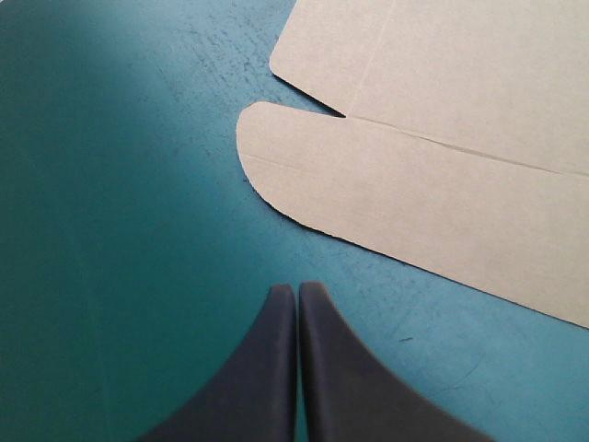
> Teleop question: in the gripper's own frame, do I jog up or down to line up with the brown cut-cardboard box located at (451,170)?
Down
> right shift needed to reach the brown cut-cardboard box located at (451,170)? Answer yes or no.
Yes
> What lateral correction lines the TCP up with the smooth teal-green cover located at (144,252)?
0.124 meters to the left
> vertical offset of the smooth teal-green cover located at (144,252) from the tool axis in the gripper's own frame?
0.109 meters down
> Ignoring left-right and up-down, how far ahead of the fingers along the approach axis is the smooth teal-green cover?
0.247 meters
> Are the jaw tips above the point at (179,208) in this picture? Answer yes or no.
No
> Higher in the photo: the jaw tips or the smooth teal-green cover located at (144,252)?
The smooth teal-green cover located at (144,252)
